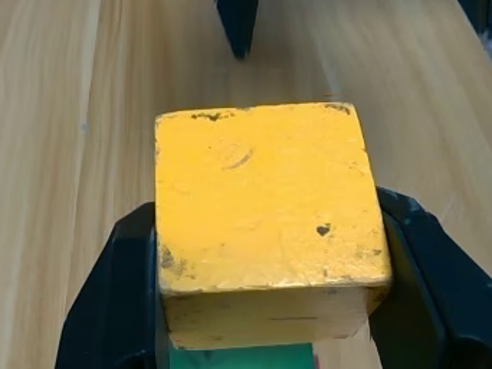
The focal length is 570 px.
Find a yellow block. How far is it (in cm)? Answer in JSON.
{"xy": [275, 252], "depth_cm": 10.0}
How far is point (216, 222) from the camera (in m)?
0.104
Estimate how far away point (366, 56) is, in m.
0.327
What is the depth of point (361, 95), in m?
0.308
